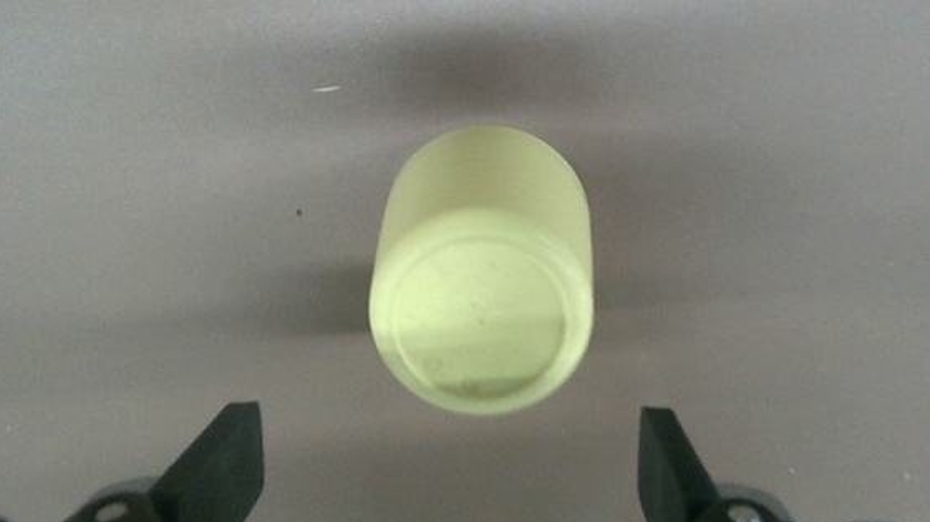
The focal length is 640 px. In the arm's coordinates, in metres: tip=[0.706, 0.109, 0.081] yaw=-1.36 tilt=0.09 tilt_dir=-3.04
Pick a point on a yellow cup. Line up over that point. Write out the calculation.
Yellow cup: pixel (483, 309)
Going straight down, the gripper lands at: (457, 421)
Gap right in the picture ≈ 0.007 m
Gap up in the picture ≈ 0.031 m
Picture right, in the arm's axes = (cos(yaw), sin(yaw)) = (cos(-1.36), sin(-1.36)) = (0.209, -0.978)
Picture up, in the arm's axes = (-sin(yaw), cos(yaw)) = (0.978, 0.209)
Move = gap right · picture right + gap up · picture up = 0.007 · (0.209, -0.978) + 0.031 · (0.978, 0.209) = (0.032, 0.000) m
Target = tip + move = (0.706, 0.109) + (0.032, 0.000) = (0.738, 0.109) m
Distance to move = √(0.032² + 0.000²) = 0.032 m
Lined up to begin with (within 0.02 m)? 0.032 ≥ 0.02, so no
